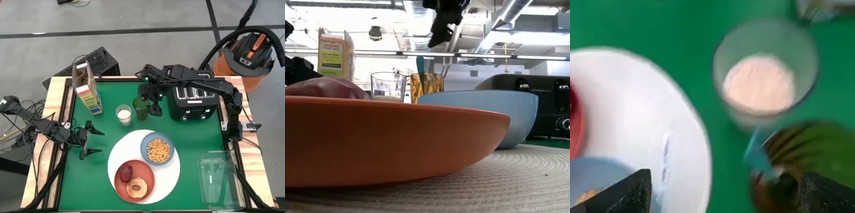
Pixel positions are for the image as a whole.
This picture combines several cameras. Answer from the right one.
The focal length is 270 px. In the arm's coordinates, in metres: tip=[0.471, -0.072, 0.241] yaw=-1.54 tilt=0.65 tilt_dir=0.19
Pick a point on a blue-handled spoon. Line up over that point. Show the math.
Blue-handled spoon: at (758, 154)
Spot straight below the gripper: (730, 202)
Gap right in the image ~ 0.021 m
Gap up in the image ~ 0.025 m
Image right, in the arm's axes = (cos(yaw), sin(yaw)) = (cos(-1.54), sin(-1.54)) = (0.031, -1.000)
Image up, in the arm's axes = (-sin(yaw), cos(yaw)) = (1.000, 0.031)
Move = gap right * image right + gap up * image up = 0.021 * (0.031, -1.000) + 0.025 * (1.000, 0.031) = (0.026, -0.020) m
New position = tip + move = (0.471, -0.072) + (0.026, -0.020) = (0.497, -0.092) m
Length of the move = sqrt(0.026**2 + (-0.020)**2) = 0.033 m
Lined up before the move (within 0.02 m)? 0.033 >= 0.02, so no
